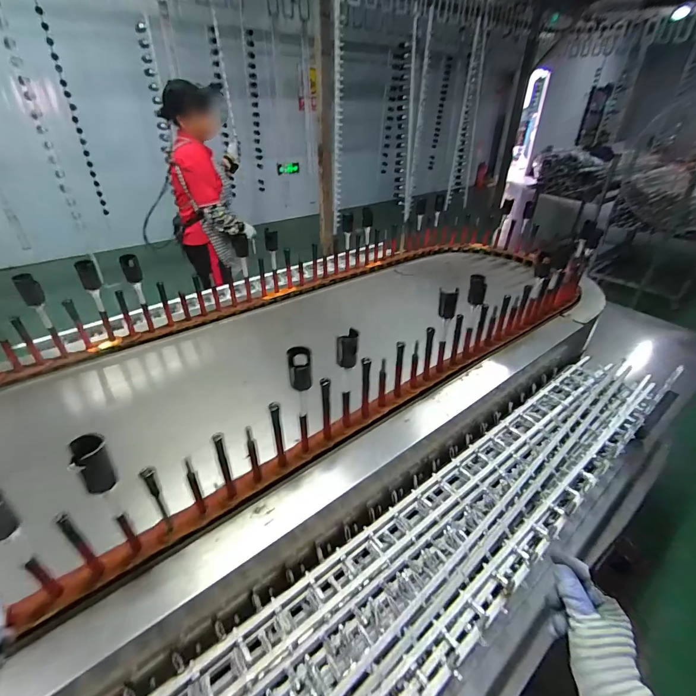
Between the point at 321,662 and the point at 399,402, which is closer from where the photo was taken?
the point at 321,662

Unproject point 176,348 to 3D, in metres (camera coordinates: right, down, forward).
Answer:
(-0.533, 0.003, 1.145)

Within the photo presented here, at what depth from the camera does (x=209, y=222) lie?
1.85 m

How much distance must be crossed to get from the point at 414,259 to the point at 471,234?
287 mm

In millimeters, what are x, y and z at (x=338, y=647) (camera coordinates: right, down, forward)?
(-16, 475, 584)

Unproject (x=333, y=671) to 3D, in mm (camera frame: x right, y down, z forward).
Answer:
(-22, 489, 556)

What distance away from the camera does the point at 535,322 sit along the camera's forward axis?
1122 mm

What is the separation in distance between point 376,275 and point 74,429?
1102mm

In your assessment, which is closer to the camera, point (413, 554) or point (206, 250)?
point (413, 554)

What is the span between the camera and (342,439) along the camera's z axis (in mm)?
749

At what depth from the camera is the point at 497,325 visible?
1025 millimetres

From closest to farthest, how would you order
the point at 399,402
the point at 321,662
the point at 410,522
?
1. the point at 321,662
2. the point at 410,522
3. the point at 399,402

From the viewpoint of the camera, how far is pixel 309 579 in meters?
0.66

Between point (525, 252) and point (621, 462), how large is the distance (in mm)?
982

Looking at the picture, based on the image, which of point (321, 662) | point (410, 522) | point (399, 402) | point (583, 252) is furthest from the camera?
point (583, 252)

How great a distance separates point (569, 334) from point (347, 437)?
0.82 metres

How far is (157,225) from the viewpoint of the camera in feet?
6.54

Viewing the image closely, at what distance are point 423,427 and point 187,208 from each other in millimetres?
1677

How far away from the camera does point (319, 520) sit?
0.79 metres

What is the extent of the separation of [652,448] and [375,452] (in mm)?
689

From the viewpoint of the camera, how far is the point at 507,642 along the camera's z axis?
0.64 metres

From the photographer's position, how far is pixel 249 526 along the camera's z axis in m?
0.62

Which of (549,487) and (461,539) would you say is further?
(549,487)
